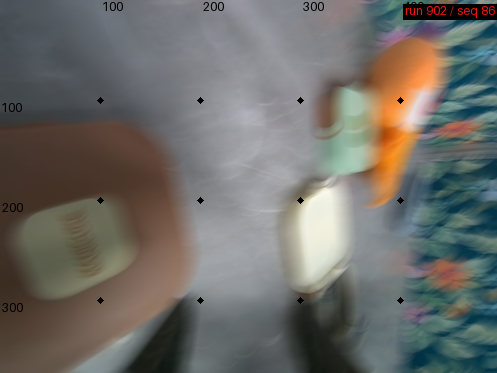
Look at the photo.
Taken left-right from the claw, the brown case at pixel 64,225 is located 3.3in left.
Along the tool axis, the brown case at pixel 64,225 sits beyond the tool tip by 0.7in.
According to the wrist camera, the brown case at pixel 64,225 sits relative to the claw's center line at 1.2in up.
